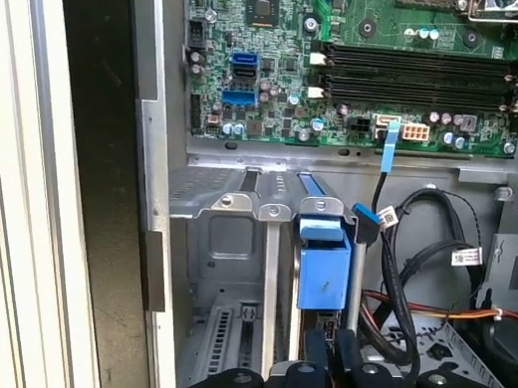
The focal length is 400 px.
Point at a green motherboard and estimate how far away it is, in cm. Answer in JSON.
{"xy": [306, 68], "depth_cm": 27.6}
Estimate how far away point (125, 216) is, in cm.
13.5
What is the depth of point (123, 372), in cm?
15.3
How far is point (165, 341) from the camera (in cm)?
15.7
